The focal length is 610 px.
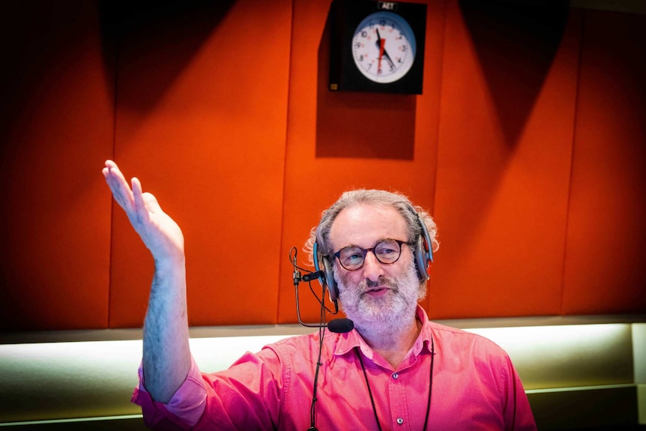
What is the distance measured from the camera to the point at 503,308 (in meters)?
3.05

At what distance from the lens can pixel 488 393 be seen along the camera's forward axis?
1.69 metres

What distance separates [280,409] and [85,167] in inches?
51.5

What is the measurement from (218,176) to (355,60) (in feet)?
2.52

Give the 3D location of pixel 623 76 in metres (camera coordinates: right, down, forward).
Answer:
(1.53, -0.71, 3.12)

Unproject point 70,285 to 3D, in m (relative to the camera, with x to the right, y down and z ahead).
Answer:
(-1.00, 0.28, 2.43)

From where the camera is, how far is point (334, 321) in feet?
5.00

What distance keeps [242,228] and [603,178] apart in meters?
1.88

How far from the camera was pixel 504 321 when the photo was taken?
9.93 ft

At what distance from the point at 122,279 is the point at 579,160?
2268 mm

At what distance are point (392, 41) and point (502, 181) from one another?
34.6 inches

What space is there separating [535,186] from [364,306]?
5.60ft

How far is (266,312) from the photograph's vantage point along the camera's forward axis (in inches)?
106

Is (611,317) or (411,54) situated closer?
(411,54)

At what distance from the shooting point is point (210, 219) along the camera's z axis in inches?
102

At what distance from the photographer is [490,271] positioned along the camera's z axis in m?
3.01

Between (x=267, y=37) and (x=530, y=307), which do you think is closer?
(x=267, y=37)

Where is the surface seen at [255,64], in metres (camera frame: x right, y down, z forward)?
(-0.28, -0.64, 2.57)

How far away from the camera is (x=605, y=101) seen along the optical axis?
311cm

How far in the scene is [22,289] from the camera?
237 centimetres
